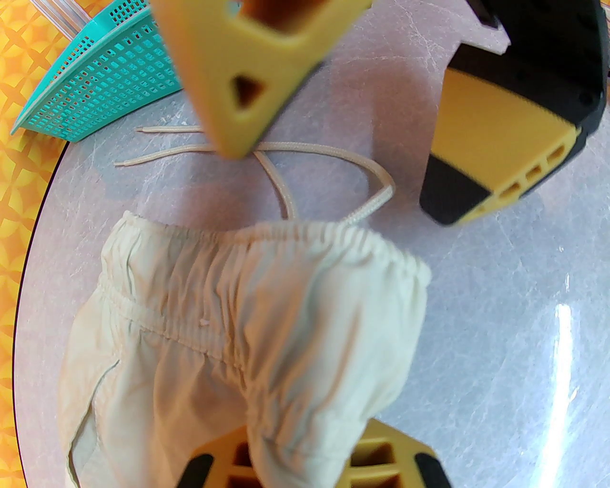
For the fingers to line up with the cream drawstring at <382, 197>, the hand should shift 4.7 centimetres right.
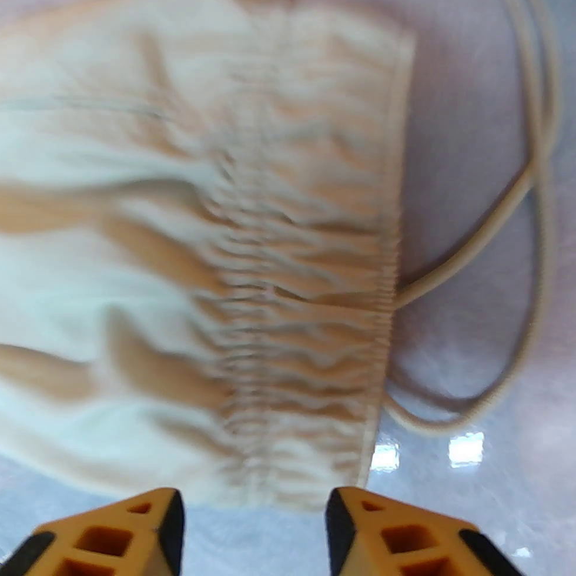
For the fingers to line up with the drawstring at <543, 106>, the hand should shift 11.0 centimetres right.
